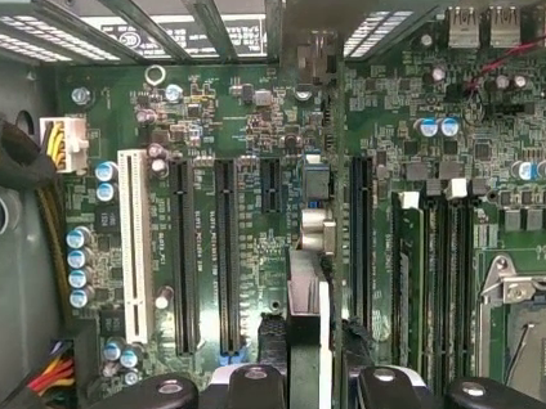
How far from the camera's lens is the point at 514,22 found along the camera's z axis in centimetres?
20.8

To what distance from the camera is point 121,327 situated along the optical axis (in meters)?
0.239

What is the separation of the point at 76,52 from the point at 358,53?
11.1 cm

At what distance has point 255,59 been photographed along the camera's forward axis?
0.727ft

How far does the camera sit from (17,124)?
0.210 meters

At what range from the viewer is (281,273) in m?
0.239

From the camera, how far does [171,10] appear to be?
0.140 meters

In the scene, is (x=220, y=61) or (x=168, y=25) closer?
(x=168, y=25)

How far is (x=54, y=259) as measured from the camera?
233mm

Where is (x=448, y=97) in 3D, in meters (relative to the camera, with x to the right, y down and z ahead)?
(0.080, -0.049, 0.225)

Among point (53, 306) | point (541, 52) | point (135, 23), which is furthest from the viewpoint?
point (53, 306)

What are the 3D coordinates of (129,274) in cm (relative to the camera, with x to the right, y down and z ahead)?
(-6.3, 3.1, 22.7)

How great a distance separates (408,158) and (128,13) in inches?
5.65

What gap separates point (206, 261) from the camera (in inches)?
9.37

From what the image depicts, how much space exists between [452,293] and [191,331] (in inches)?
4.88

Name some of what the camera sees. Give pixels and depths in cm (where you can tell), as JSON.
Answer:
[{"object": "green motherboard", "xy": [211, 120], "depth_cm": 23.0}, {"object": "gpu", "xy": [310, 305]}]

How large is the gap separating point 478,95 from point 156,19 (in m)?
0.149

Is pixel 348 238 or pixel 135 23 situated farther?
pixel 348 238
